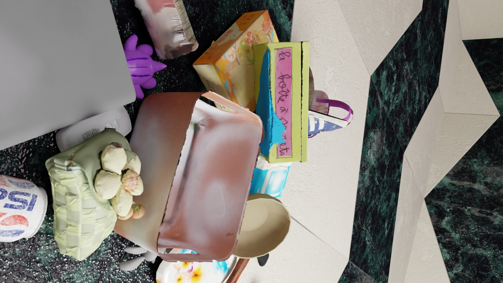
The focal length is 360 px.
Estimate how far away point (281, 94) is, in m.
0.647
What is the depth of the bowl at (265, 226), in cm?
75.1
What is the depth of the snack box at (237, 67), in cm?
75.5
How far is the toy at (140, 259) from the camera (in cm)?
65.4
